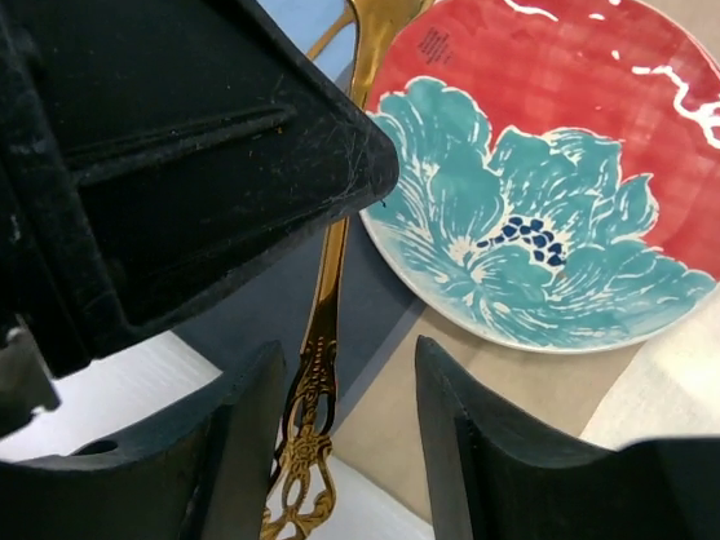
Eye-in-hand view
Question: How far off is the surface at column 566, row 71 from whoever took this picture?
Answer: Around 0.292m.

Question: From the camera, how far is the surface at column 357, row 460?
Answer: Around 0.250m.

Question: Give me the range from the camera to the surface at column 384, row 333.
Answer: Around 0.265m.

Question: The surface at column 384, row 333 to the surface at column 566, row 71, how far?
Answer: Around 0.183m.

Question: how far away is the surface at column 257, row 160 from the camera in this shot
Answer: Around 0.095m.

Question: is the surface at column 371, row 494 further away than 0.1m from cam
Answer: Yep.

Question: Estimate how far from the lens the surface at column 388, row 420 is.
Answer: Around 0.254m.

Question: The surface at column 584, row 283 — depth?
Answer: Around 0.263m.

